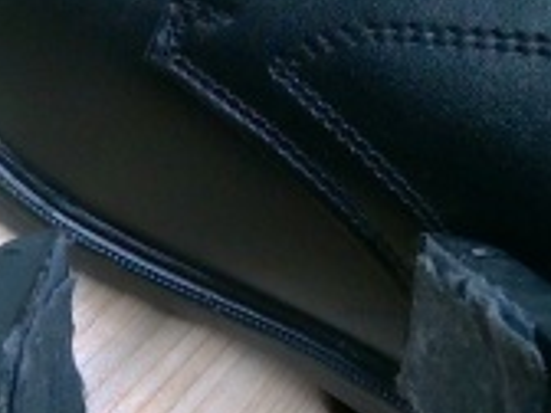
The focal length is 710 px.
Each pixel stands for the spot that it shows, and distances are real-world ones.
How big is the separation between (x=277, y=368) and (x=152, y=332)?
0.097ft

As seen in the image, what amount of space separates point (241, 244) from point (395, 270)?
0.037 meters

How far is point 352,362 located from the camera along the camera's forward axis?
12.5 centimetres

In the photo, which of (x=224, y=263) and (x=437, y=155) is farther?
(x=224, y=263)

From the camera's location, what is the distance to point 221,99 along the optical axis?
11.3 cm

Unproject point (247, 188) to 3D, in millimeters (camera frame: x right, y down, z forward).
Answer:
(-5, -3, 119)

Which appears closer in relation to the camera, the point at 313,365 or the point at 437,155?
the point at 437,155

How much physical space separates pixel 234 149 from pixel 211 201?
0.042 feet

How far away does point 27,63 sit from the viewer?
125mm

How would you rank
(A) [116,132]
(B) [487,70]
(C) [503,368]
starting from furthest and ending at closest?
(A) [116,132] > (B) [487,70] > (C) [503,368]

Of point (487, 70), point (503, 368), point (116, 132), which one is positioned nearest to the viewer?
point (503, 368)

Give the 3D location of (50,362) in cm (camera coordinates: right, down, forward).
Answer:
(-2.8, 1.9, 8.4)

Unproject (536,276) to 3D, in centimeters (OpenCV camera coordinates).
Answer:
(2.9, 0.8, 8.6)

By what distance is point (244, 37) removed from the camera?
109 mm

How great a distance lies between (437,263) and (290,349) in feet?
0.185

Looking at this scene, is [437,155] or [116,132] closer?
[437,155]

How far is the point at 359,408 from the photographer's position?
13.8 centimetres

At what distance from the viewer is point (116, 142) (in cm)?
12.6

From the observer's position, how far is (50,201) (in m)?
0.140

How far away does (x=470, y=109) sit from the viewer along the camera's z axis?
0.099m

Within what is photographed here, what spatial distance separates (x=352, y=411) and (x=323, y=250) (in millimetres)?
63

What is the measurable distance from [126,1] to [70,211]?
4.6cm

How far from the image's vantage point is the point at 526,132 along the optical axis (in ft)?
0.318
